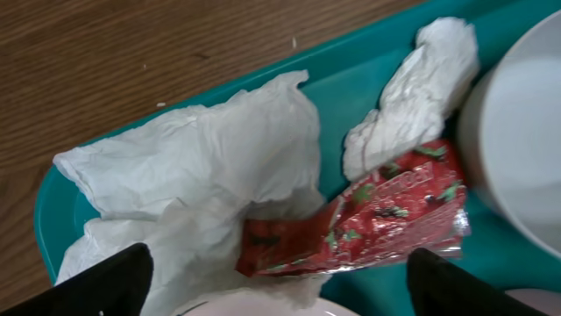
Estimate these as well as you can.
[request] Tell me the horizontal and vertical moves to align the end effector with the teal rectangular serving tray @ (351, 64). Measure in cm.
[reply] right by 4.4, up by 4.7
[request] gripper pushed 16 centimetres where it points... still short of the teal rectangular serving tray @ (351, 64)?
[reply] Nope.
